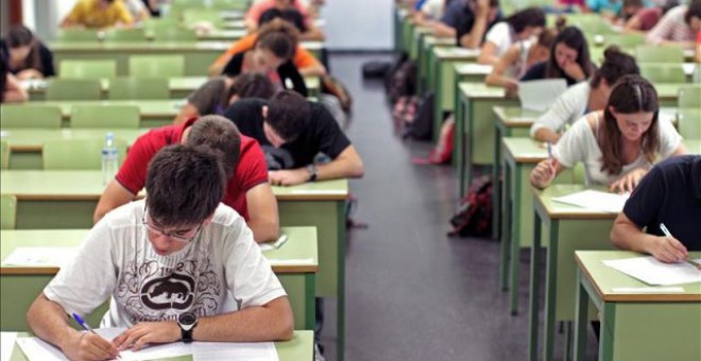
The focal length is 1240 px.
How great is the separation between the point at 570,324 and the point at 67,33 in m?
7.08

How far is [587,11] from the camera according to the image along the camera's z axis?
14.9 metres

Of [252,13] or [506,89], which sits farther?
[252,13]

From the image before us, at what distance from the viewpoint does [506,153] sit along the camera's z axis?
586cm

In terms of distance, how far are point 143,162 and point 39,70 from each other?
479cm

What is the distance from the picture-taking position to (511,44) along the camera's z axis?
27.9ft

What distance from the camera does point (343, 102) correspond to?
10172 millimetres

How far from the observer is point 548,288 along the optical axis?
4570 millimetres

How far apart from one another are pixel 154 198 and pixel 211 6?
12.5 m

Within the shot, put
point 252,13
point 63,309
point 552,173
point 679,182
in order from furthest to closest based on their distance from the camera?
point 252,13 > point 552,173 > point 679,182 > point 63,309

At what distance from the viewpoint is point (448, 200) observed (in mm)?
7945

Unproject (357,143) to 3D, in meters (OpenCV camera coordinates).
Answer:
(0.06, -0.30, 10.09)

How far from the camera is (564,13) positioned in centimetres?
1377

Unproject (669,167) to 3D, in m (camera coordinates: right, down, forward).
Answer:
(1.01, -0.04, 3.94)

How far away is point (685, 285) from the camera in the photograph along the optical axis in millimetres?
3631

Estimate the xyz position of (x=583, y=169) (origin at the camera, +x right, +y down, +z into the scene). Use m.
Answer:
(0.96, -0.05, 5.12)

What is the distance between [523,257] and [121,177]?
2.92m

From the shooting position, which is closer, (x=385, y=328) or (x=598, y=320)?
(x=598, y=320)

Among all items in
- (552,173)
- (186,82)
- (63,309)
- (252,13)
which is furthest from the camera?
(252,13)

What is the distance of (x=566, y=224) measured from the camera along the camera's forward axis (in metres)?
4.53

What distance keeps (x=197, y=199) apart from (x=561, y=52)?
3714 mm

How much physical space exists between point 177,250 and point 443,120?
6639 mm

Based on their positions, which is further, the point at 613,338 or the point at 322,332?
the point at 322,332
